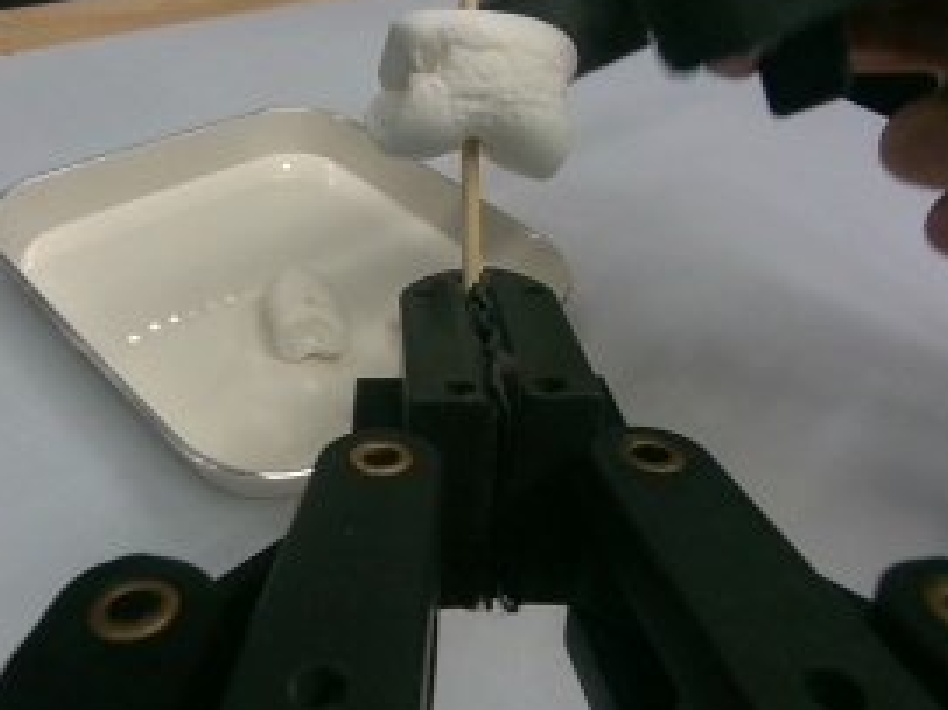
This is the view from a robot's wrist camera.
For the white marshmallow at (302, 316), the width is 24 mm.
